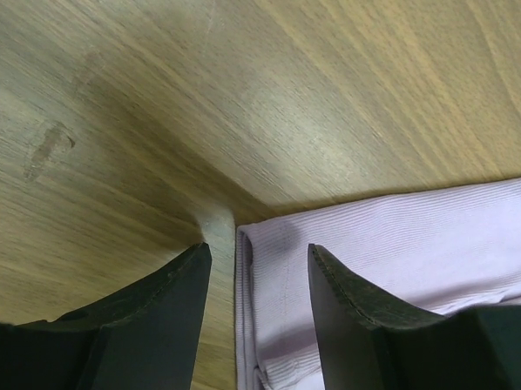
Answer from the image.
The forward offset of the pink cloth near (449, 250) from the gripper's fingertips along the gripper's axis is 3.7 cm.
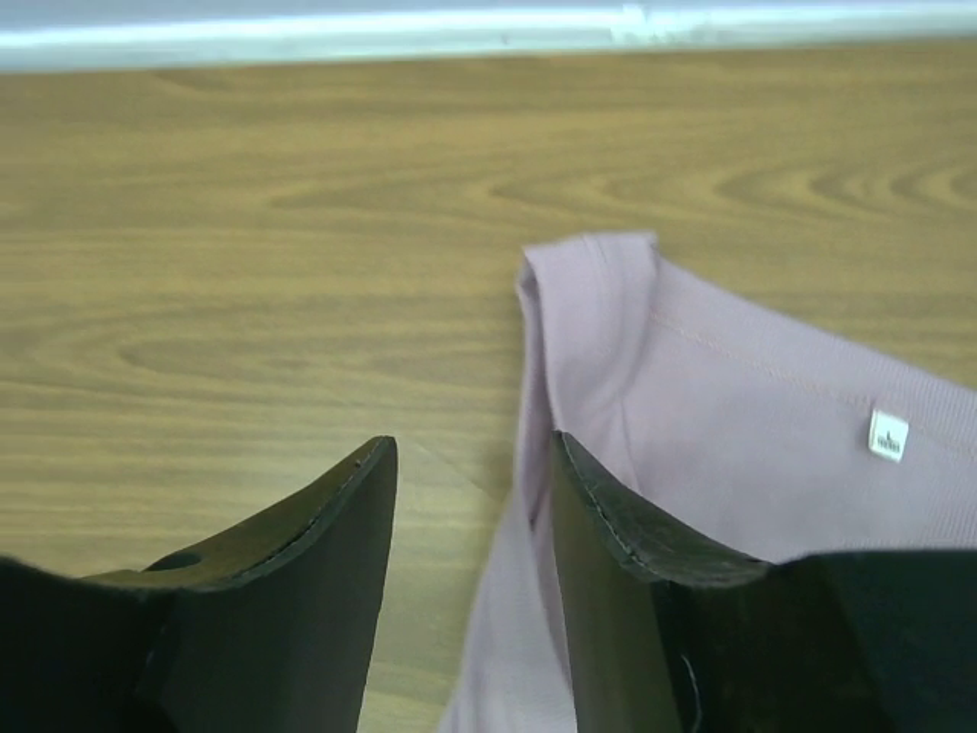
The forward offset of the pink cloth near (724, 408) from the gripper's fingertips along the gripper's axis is 4.9 cm.
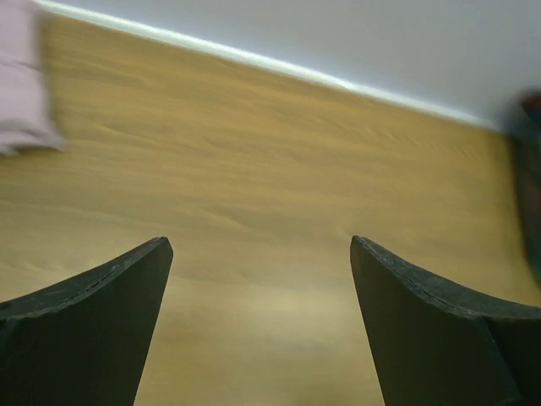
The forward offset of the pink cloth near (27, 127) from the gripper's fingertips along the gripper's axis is 20.3 cm.
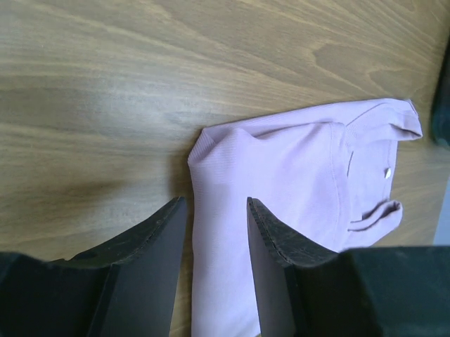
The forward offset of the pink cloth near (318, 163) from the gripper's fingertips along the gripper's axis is 8.6 cm.
